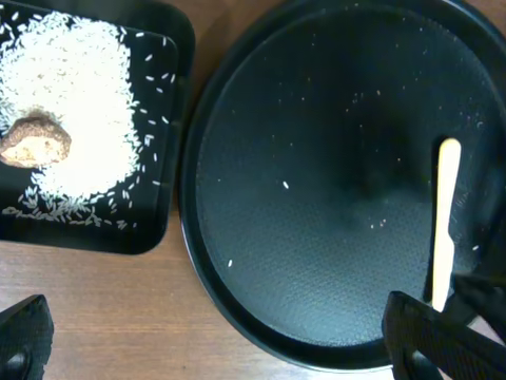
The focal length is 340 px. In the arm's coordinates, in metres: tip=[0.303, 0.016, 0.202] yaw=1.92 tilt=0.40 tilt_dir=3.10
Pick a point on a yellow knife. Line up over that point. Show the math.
Yellow knife: pixel (446, 222)
Spot straight below the gripper: (182, 209)
Error right in the image ≈ 0.271 m
Error up in the image ≈ -0.020 m
Image right, in the arm's axes = (cos(yaw), sin(yaw)) = (cos(1.92), sin(1.92)) = (-0.342, 0.940)
Image up, in the arm's axes = (-sin(yaw), cos(yaw)) = (-0.940, -0.342)
Move = error right × image right + error up × image up = 0.271 × (-0.342, 0.940) + (-0.020) × (-0.940, -0.342) = (-0.074, 0.262) m
New position = tip + move = (0.303, 0.016) + (-0.074, 0.262) = (0.229, 0.278) m
Length of the move = √((-0.074)² + 0.262²) = 0.272 m
Lined up already (within 0.02 m)? 0.272 ≥ 0.02, so no
